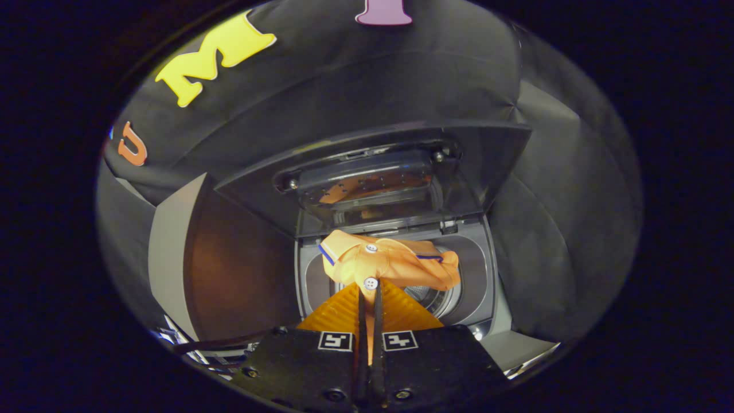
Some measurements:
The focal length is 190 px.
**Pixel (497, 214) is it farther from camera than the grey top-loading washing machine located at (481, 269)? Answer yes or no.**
yes

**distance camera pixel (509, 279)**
I'd say 58.8 cm.

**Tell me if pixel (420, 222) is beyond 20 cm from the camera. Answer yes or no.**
yes

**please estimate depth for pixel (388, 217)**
28.1 cm from the camera.

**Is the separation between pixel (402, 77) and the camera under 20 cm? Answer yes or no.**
no

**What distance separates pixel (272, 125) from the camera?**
Somewhere near 48.0 cm.

